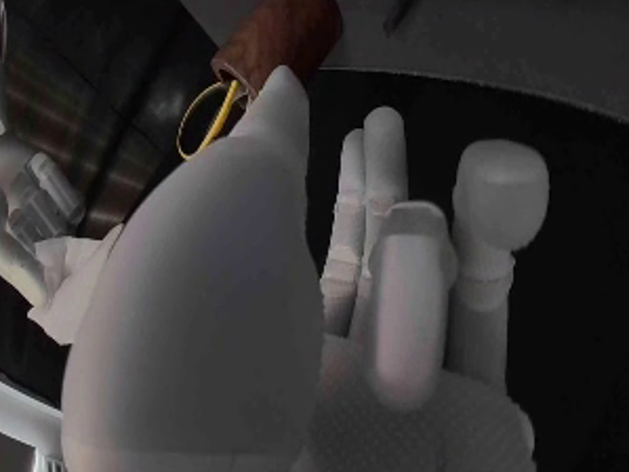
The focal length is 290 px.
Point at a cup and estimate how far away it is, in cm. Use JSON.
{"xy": [282, 30], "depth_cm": 25.9}
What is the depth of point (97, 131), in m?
0.976
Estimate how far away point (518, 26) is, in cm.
15.1
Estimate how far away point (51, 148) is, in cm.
90.3
